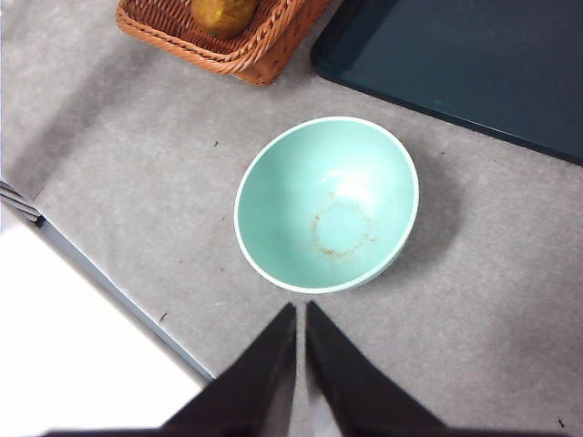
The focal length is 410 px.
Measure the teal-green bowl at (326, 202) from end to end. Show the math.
Actual size ≈ 12.4 cm
Endpoints: (235, 204), (417, 204)
Size in pixels = 417 - 235 = 182 px
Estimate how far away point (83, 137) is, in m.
0.443
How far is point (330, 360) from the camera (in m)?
0.086
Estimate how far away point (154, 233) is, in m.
0.363
